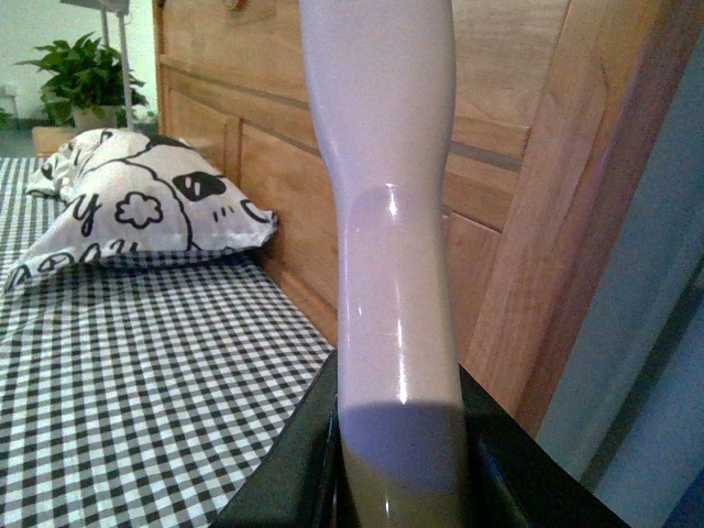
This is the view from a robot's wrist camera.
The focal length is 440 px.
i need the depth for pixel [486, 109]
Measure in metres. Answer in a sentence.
The distance between the lens and pixel [486, 109] is 0.366 m.

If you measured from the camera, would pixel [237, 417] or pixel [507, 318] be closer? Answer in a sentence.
Of pixel [237, 417] and pixel [507, 318], nearest the camera position is pixel [507, 318].

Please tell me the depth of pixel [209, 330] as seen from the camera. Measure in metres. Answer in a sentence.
The distance between the lens and pixel [209, 330] is 0.618 m.

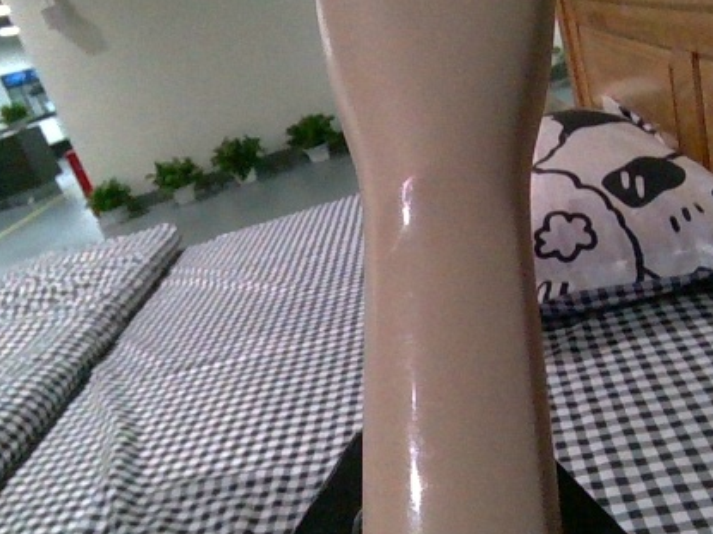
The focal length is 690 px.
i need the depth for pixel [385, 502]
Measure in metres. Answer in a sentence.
The distance between the lens and pixel [385, 502] is 0.076 m.

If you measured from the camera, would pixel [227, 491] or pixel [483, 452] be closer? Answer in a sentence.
Of pixel [227, 491] and pixel [483, 452], nearest the camera position is pixel [483, 452].

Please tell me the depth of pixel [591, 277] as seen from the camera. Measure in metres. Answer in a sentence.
The distance between the lens and pixel [591, 277] is 0.760 m.

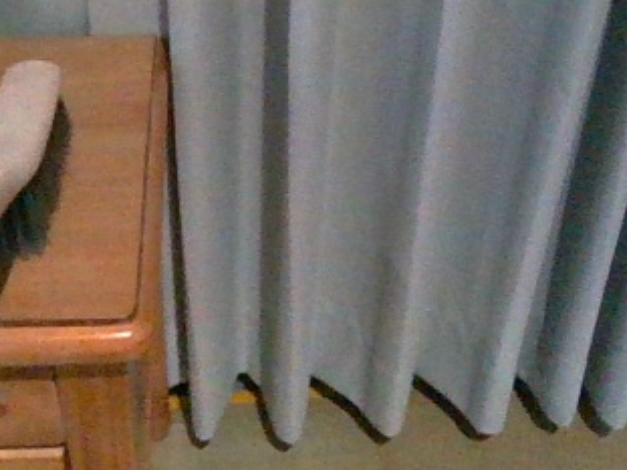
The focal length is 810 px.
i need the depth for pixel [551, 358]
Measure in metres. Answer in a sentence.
The distance between the lens and pixel [551, 358] is 1.009 m.

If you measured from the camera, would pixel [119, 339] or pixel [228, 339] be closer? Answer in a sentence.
Of pixel [119, 339] and pixel [228, 339], nearest the camera position is pixel [119, 339].

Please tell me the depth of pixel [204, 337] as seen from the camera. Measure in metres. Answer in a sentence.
The distance between the lens and pixel [204, 337] is 0.899 m.

